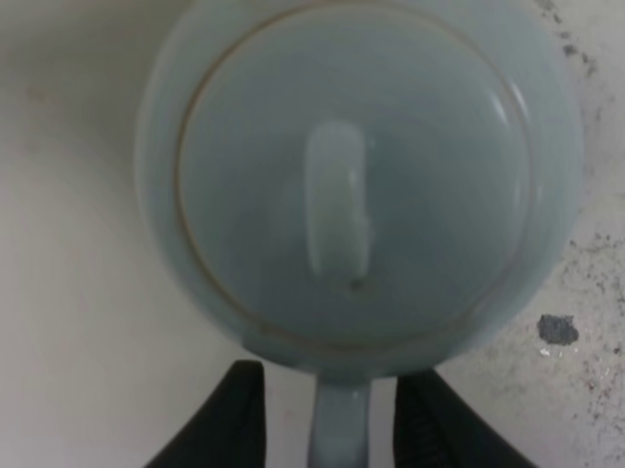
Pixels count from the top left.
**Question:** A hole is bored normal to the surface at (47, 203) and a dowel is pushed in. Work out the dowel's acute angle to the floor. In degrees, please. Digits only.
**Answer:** 90

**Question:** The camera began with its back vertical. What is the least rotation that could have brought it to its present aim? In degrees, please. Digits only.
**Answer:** 73

